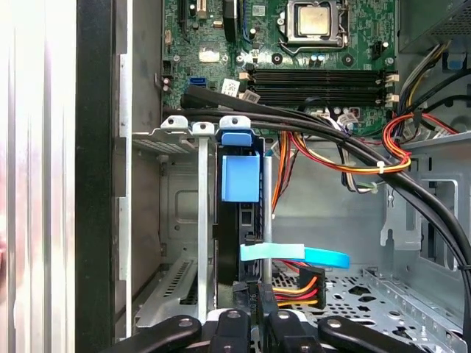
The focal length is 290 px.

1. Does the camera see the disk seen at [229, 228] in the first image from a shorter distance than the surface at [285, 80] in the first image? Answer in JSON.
{"result": true}
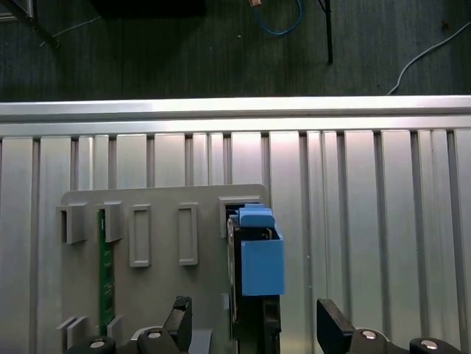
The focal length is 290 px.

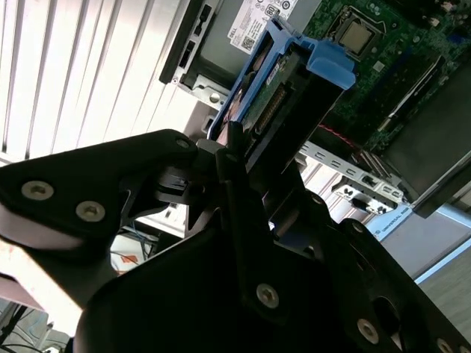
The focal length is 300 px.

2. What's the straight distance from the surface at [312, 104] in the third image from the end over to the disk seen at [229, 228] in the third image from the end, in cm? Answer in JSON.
{"result_cm": 18.4}
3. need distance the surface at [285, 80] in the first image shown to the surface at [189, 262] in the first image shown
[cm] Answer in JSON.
{"result_cm": 21.2}
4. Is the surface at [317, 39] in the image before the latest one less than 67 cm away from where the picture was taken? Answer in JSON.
{"result": false}
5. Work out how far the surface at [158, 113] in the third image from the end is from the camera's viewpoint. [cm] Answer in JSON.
{"result_cm": 29.4}
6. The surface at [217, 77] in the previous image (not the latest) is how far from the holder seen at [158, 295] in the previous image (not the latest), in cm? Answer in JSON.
{"result_cm": 102.1}
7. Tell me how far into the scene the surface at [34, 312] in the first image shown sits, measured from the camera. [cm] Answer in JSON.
{"result_cm": 32.2}
